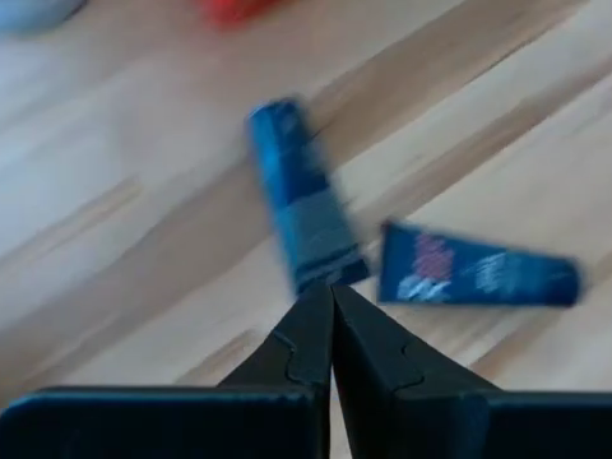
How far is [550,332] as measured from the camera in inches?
10.17

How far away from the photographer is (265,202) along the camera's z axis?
228 mm

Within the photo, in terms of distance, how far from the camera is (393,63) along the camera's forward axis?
0.253 meters

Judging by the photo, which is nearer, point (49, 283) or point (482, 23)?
point (49, 283)

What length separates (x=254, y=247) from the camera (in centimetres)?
22.4

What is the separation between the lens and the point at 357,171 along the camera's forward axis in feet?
0.792

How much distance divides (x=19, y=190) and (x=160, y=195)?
2.71 inches

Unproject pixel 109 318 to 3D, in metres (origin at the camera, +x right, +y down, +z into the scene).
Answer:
(-0.100, 0.045, 0.205)

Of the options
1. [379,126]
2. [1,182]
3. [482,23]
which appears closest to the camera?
[1,182]

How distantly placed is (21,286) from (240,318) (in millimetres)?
110

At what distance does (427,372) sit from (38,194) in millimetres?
213

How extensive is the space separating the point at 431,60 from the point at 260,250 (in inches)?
6.20

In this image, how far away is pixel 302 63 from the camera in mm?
241

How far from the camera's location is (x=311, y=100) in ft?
0.786

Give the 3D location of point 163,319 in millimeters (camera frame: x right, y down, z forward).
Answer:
(-74, 47, 210)

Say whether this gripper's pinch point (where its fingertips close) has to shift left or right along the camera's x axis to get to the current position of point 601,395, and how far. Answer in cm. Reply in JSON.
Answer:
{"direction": "right", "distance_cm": 2.0}

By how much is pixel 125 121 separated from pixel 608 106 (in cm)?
30.6

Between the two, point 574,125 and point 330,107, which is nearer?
point 330,107

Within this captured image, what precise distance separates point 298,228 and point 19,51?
0.566 feet

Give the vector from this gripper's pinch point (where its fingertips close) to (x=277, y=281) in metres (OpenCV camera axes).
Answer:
(-0.021, 0.008, 0.116)

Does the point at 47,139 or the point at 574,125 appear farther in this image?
the point at 574,125

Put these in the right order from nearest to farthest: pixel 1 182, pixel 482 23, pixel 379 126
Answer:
pixel 1 182 → pixel 379 126 → pixel 482 23

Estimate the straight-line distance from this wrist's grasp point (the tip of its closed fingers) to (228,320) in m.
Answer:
0.121

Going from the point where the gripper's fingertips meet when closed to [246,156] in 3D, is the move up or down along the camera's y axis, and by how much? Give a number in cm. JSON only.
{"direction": "up", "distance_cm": 6.1}

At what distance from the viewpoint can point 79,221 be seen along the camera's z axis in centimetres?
20.6

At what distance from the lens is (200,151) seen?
0.223 meters

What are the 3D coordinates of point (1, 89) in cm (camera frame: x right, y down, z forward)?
(-15.6, -7.2, 20.4)
